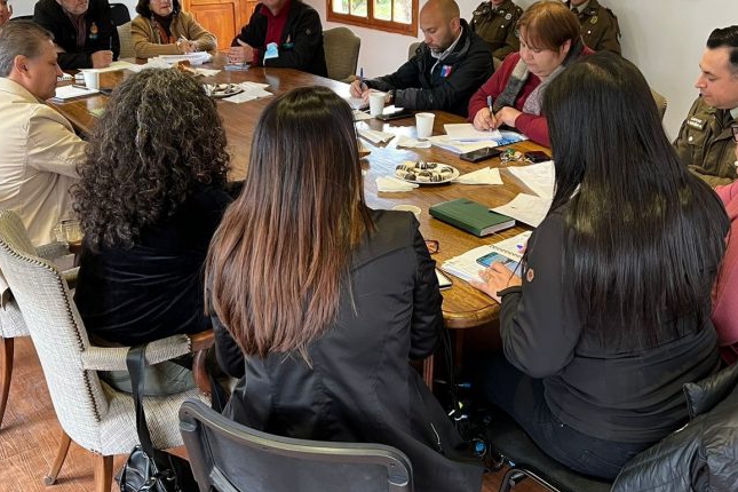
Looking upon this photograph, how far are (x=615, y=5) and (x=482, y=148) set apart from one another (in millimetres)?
2840

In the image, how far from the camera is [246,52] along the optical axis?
421 cm

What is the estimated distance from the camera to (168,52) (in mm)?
4473

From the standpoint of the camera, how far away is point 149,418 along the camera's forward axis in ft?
5.48

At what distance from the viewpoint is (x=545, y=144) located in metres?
2.65

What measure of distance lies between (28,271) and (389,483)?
0.87 meters

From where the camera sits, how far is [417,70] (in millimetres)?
3565

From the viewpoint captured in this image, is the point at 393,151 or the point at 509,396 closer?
the point at 509,396

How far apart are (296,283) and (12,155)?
152 cm

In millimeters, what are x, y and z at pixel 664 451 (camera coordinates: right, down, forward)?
(479, 333, 1173)

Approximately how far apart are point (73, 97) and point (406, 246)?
2646 millimetres

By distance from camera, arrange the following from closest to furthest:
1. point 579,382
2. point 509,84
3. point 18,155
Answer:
point 579,382, point 18,155, point 509,84

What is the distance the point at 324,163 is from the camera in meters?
1.21

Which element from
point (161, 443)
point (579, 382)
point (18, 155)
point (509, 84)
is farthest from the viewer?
point (509, 84)

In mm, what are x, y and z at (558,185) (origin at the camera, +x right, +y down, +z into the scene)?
(364, -115, 1375)

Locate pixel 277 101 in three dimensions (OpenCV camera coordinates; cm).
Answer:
(-16, -25, 126)

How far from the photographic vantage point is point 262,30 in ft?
15.0

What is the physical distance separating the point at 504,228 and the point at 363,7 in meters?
5.60

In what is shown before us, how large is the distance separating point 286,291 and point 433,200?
1.01 m

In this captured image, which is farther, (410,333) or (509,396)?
(509,396)

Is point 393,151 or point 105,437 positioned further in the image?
point 393,151

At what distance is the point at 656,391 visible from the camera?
138 cm

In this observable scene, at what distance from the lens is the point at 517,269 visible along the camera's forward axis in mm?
1643
